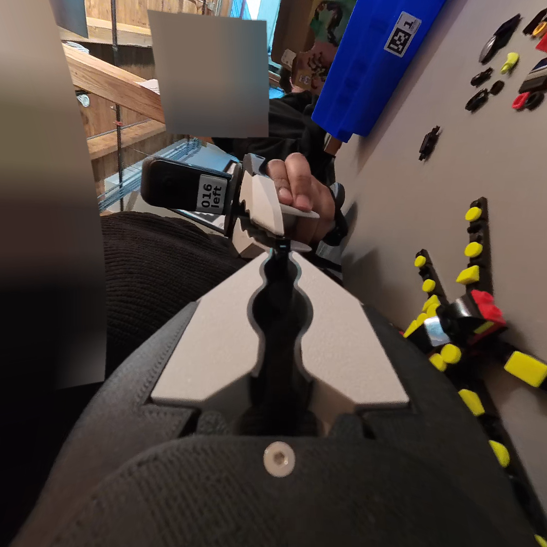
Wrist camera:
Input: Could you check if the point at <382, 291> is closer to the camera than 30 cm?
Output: yes
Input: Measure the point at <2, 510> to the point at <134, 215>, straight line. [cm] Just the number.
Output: 31.0
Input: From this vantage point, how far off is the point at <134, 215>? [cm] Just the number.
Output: 37.3
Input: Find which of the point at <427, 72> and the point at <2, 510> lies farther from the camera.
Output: point at <427, 72>
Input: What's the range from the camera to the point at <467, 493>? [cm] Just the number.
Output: 4.7
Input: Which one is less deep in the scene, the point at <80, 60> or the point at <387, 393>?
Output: point at <387, 393>
